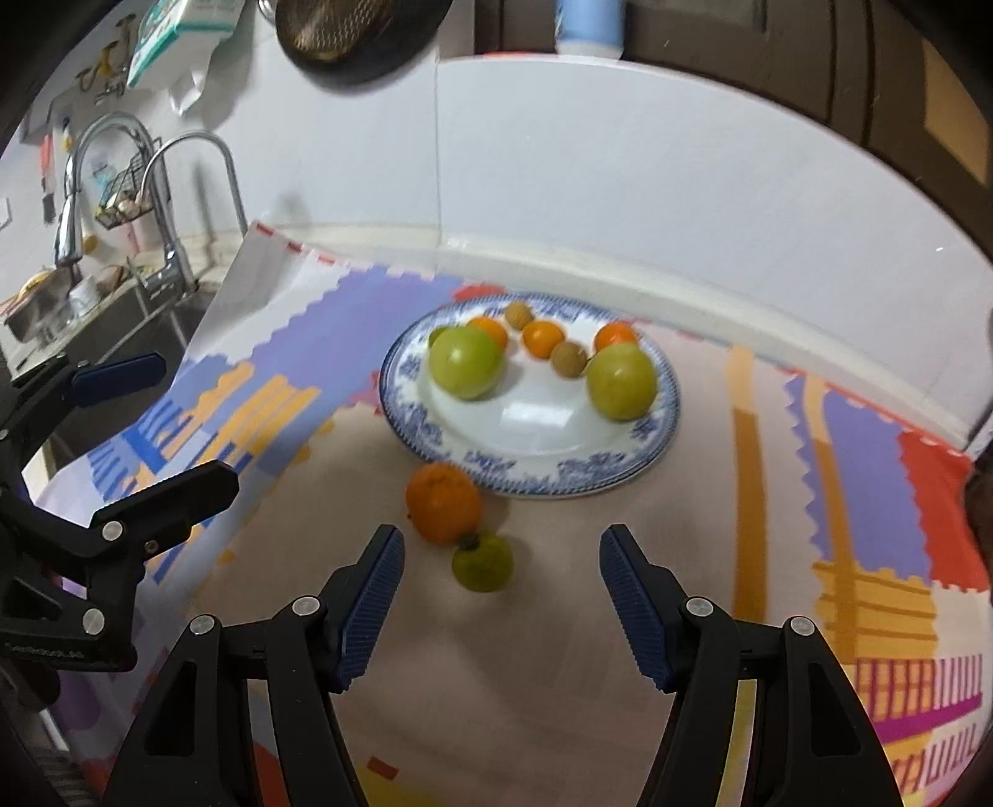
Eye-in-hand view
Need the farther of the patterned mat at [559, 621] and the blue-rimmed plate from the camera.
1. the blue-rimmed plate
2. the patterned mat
1. the blue-rimmed plate
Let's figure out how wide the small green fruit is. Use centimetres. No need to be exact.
3 centimetres
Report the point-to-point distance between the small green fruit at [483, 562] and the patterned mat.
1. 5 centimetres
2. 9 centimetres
1. 5 centimetres
